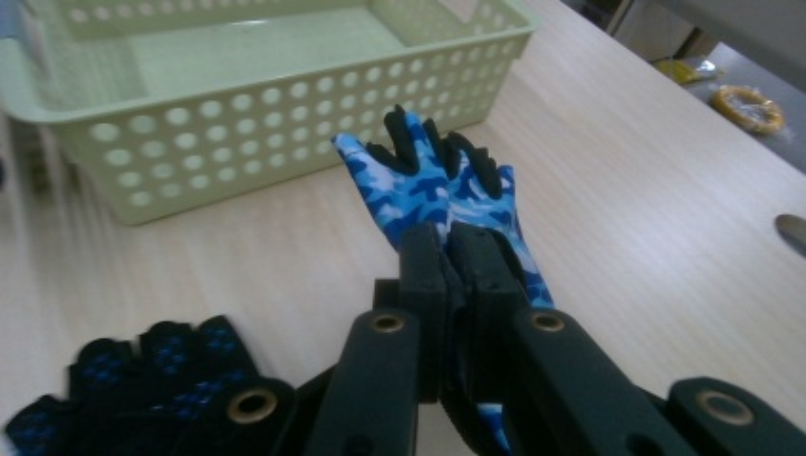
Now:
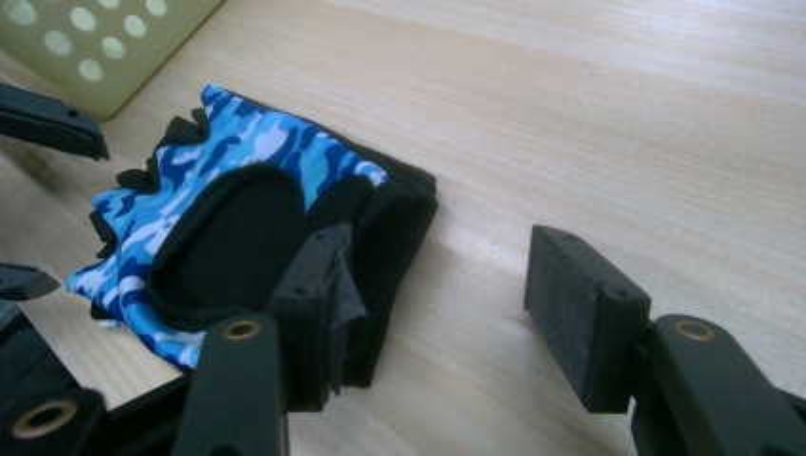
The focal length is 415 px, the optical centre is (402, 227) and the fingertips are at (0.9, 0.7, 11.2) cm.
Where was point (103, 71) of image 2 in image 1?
[150, 201]
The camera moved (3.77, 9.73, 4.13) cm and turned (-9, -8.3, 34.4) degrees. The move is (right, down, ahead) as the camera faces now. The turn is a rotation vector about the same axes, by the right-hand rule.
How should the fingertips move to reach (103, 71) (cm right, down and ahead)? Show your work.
Match in image 1: (150, 201)
Lens distortion: small
Without the rotation = (150, 201) rotated by (9, 8.3, -34.4) degrees = (233, 263)
Shift in y = 263 − 71 = 192 px
Pixels from centre = 263 − 227 = 36 px
Depth = (focal length × move down − pixels from centre × move ahead) ÷ shift = (415 × 9.73 − 36 × 4.13) ÷ 192 = (4037.95 − 148.68) ÷ 192 = 3889.27 ÷ 192 = 20.3 cm
Right of the camera ≈ -14.8 cm
Down from the camera ≈ -7.8 cm
From the fingertips = (right, down, depth) − fingertips = (-14.8, -7.8, 20.3) − (0.9, 0.7, 11.2) = (-15.7, -8.5, 9.1) cm
Between the fingers? no
